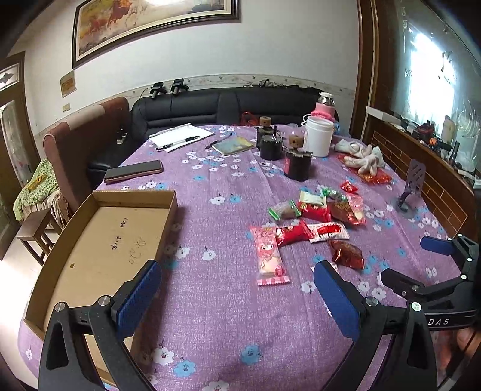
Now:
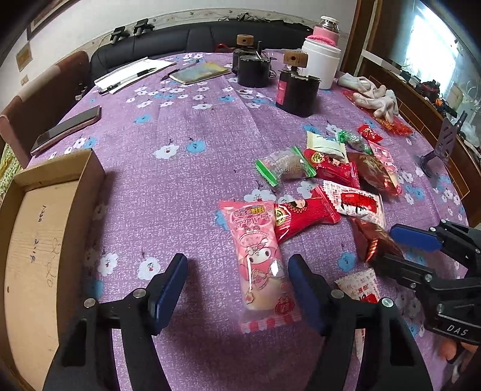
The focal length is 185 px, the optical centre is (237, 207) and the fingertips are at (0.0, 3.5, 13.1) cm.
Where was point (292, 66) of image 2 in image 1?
[293, 147]
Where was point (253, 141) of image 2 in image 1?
[268, 197]
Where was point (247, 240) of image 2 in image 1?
[262, 240]
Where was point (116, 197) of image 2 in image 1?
[187, 220]
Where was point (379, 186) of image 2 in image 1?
[346, 220]
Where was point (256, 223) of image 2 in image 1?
[267, 234]
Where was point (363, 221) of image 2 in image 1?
[334, 241]
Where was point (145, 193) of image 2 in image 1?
[207, 220]
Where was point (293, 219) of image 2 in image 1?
[285, 234]
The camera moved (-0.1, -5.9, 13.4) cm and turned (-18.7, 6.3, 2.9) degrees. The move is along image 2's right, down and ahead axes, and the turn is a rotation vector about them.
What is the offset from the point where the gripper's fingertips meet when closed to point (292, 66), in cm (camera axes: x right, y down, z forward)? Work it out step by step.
Same point in image 1: (293, 147)
Lens distortion: too large to triangulate
Depth ≈ 18.7 cm
Right of the camera ≈ 7.4 cm
Down from the camera ≈ -19.0 cm
Offset = (right, down, depth) − fingertips = (7.4, -19.0, 18.7) − (0.0, 3.5, 13.1) = (7.4, -22.5, 5.6) cm
Is that point where the fingertips would close? no
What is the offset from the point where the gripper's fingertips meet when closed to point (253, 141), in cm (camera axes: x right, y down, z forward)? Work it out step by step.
Same point in image 1: (268, 197)
Lens distortion: small
Without the rotation = (268, 197) rotated by (18.7, -6.3, -2.9) degrees = (247, 132)
Parallax in y = 132 − 141 = -9 px, too small to triangulate
Depth ≈ 19.3 cm
Right of the camera ≈ 1.7 cm
Down from the camera ≈ -7.2 cm
Offset = (right, down, depth) − fingertips = (1.7, -7.2, 19.3) − (0.0, 3.5, 13.1) = (1.7, -10.7, 6.2) cm
Is that point where the fingertips would close? no
